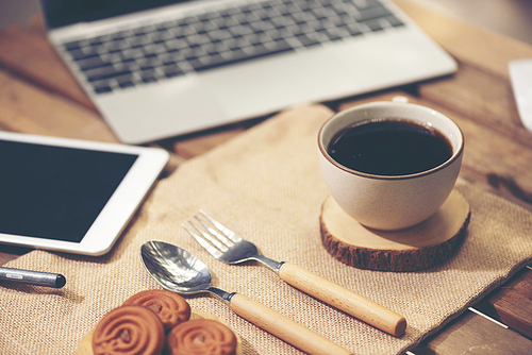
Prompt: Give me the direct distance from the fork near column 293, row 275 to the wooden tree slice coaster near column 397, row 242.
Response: 7.4 centimeters

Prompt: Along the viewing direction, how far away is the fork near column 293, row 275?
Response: 48.2 centimeters

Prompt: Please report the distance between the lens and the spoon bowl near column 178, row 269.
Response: 49.9 centimeters

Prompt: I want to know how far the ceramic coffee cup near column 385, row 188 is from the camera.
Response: 46.1 centimeters

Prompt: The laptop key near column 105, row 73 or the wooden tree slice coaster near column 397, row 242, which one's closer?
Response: The wooden tree slice coaster

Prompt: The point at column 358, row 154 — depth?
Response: 49.3 centimeters

